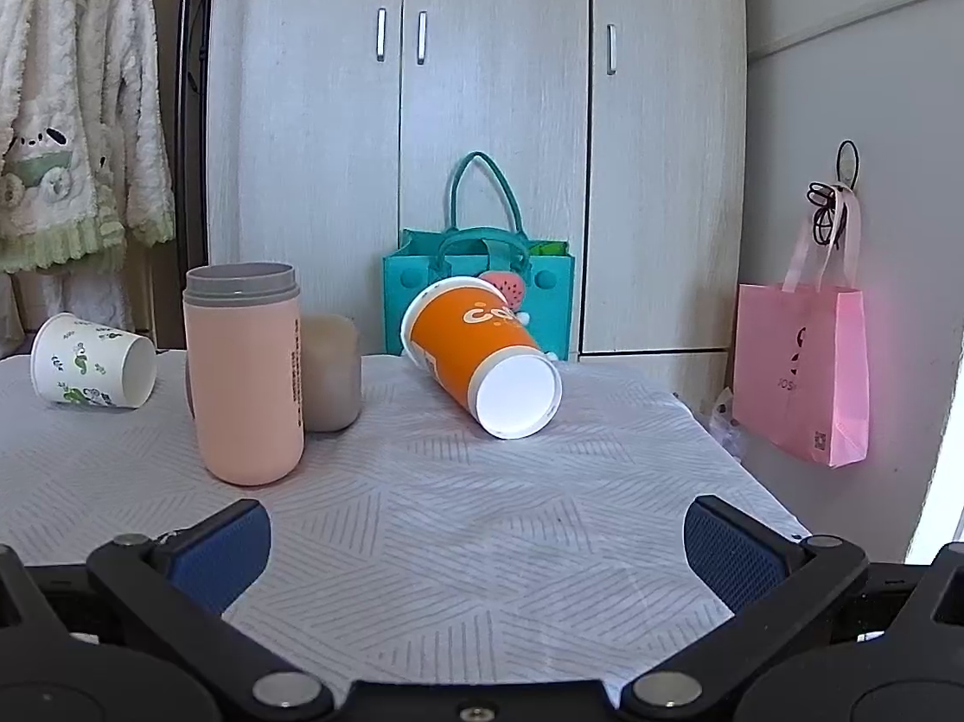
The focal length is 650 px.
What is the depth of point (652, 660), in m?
0.209
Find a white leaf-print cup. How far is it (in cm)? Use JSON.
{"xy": [79, 362], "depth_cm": 39.1}
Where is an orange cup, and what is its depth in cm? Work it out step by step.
Pixel: (459, 331)
Endpoints: (449, 394), (519, 321)
Apparent span = √((519 - 449)² + (394 - 321)²) = 101 px
Physical span ≈ 6.8 cm
Distance = focal length × physical span / apparent span = 650 × 6.8 / 101 = 43.8 cm
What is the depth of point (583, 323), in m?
1.240
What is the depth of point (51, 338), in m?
0.392
